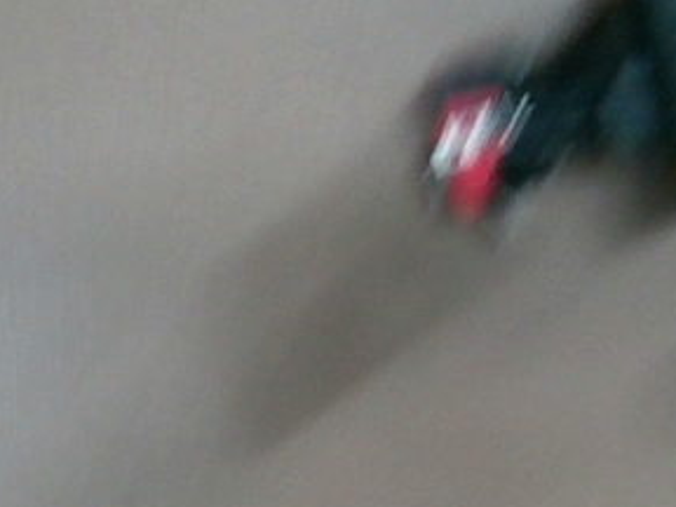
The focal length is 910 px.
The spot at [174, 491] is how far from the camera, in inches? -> 8.3 inches
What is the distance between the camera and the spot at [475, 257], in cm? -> 19.8 centimetres
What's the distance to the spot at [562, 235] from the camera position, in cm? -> 19.6 centimetres
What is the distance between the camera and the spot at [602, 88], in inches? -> 6.6 inches
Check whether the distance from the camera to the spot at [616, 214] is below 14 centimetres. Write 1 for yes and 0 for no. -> 0
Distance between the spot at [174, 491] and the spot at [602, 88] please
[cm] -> 12.9 centimetres
